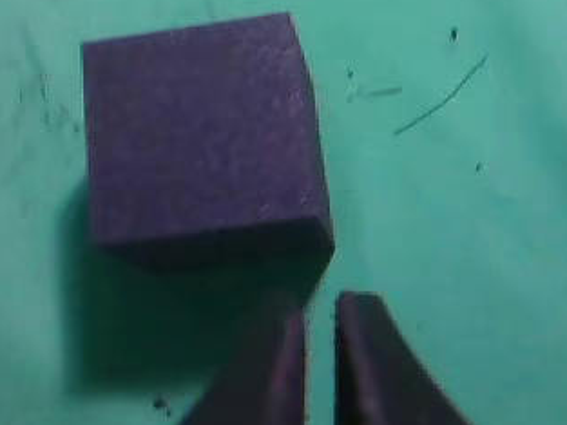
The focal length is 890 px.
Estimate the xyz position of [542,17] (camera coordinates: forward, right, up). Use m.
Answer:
(0.270, 0.081, 0.061)

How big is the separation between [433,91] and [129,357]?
0.12 m

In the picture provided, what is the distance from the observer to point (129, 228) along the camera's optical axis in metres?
0.22

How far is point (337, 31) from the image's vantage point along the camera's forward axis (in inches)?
10.99

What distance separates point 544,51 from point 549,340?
0.09 meters

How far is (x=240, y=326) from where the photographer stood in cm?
26.4

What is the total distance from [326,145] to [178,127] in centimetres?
6.4

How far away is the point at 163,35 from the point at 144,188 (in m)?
0.04

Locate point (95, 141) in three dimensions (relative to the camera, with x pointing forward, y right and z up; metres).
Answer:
(0.224, -0.047, 0.018)

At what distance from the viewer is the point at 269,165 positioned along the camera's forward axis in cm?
21.5

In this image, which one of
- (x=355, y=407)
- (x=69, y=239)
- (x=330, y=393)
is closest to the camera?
(x=355, y=407)

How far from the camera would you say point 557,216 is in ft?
0.84

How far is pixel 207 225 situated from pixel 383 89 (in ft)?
0.29

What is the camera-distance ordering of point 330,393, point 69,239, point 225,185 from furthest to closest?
1. point 69,239
2. point 330,393
3. point 225,185

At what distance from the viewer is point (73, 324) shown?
271 millimetres

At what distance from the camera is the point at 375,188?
0.874ft

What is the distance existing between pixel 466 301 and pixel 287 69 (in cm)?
8.7

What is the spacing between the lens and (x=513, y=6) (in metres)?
0.27

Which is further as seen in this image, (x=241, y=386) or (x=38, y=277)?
(x=38, y=277)

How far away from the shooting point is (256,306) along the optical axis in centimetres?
26.4

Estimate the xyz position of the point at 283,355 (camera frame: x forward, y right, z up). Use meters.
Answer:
(0.098, 0.000, -0.015)

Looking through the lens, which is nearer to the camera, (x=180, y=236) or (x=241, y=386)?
(x=241, y=386)
